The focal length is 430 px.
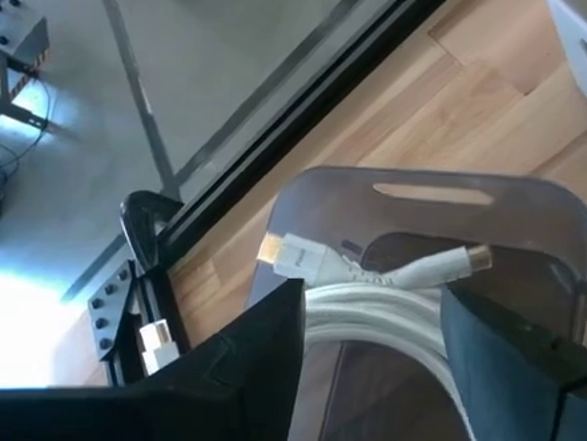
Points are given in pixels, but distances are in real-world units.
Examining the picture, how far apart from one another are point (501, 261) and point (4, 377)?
272.4 cm

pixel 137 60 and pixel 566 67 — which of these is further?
pixel 137 60

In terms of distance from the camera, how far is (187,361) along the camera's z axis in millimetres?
68

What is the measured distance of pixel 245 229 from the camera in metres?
0.353

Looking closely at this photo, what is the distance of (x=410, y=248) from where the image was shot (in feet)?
0.806

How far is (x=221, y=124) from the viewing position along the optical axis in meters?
1.830

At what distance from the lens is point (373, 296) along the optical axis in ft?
0.607

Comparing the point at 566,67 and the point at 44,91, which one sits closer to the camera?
the point at 566,67

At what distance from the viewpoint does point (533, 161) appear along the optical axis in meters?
0.224

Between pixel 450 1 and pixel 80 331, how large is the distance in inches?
17.03

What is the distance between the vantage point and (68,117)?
2724 millimetres

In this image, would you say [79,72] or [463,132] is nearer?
[463,132]

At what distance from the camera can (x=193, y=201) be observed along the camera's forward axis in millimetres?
382

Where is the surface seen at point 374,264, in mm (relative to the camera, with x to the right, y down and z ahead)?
(50, 27, 258)

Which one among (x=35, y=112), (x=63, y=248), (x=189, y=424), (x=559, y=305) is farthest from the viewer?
(x=35, y=112)

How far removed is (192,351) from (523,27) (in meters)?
0.276

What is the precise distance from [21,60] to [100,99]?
126.0 cm

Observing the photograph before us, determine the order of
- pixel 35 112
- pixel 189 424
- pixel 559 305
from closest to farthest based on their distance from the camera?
1. pixel 189 424
2. pixel 559 305
3. pixel 35 112

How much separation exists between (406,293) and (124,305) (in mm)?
278

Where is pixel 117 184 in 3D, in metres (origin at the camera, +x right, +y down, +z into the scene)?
(-0.846, -0.174, 2.180)

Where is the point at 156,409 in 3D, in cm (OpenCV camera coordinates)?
(-1.2, 1.6, 3.8)

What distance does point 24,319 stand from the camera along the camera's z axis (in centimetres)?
235.3

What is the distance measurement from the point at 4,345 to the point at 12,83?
1.882m
